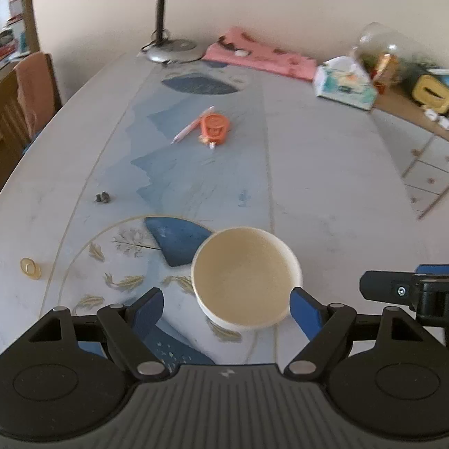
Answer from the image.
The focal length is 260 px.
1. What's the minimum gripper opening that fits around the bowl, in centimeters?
11.3cm
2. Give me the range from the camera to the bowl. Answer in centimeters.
28.9cm
